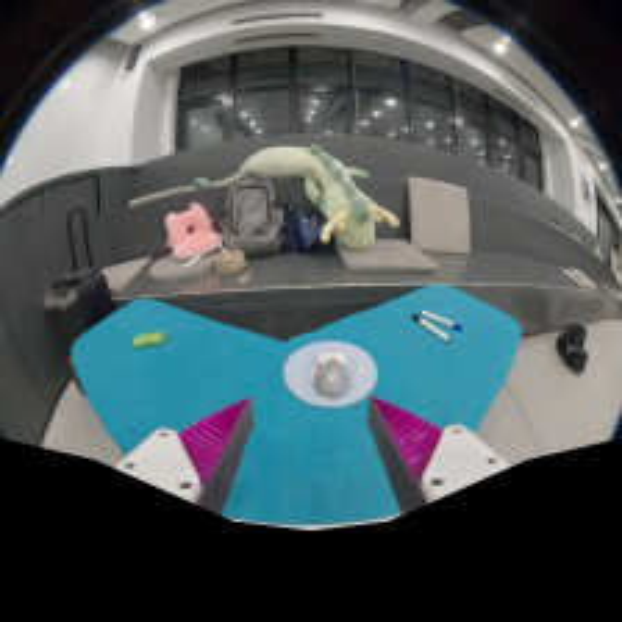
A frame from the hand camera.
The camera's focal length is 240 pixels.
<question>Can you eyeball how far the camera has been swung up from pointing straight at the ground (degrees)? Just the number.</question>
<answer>60</answer>
